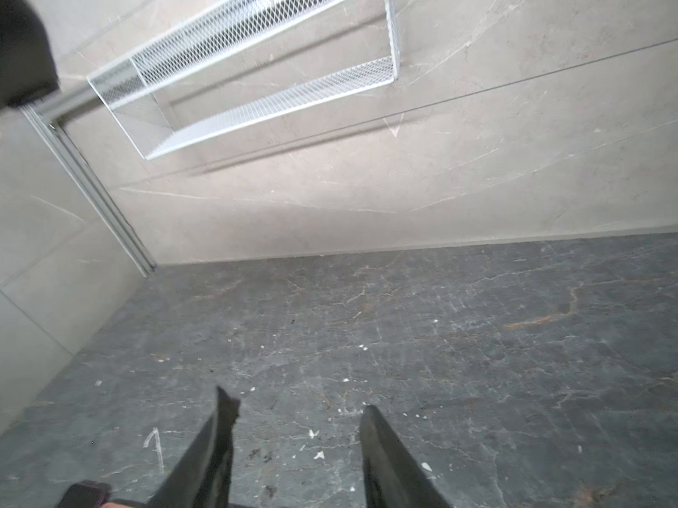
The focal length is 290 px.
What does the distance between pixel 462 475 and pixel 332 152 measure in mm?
453

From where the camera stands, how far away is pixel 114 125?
1.853 ft

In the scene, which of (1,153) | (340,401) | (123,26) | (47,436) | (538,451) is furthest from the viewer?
(1,153)

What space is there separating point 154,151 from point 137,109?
0.075 metres

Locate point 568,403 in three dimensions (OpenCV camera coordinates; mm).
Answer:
(228, 142, 327)

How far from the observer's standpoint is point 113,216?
702mm

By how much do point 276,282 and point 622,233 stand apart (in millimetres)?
564

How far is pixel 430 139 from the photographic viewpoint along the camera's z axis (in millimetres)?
480

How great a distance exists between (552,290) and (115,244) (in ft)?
3.162

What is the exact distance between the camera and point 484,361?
37.4 cm

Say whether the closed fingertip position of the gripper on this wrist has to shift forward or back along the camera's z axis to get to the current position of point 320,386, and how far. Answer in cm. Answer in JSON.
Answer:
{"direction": "forward", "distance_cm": 29.3}

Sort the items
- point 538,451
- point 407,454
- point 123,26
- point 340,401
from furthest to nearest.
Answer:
point 123,26 → point 340,401 → point 538,451 → point 407,454

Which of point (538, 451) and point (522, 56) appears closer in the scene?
point (538, 451)

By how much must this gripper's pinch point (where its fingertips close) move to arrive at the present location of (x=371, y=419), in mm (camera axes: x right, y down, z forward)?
(25, 1, 4)

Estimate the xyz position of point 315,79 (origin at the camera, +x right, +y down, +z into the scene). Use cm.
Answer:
(-4.0, -25.9, 45.0)

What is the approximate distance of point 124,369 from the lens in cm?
48.1

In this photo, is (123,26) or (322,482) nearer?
(322,482)

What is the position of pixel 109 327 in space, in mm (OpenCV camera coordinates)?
(-533, 161, 588)

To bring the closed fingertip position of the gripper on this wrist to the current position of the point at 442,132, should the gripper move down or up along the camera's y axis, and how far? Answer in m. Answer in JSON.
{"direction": "up", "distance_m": 0.228}

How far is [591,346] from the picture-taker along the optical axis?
368 millimetres

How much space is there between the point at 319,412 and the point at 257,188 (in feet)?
1.378

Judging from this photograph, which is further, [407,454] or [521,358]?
[521,358]

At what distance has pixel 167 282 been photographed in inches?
26.70

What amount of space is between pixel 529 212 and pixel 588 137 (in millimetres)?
117

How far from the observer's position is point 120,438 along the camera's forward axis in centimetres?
37.7

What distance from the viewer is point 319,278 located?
558 mm

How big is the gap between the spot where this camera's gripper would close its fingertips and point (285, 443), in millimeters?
299
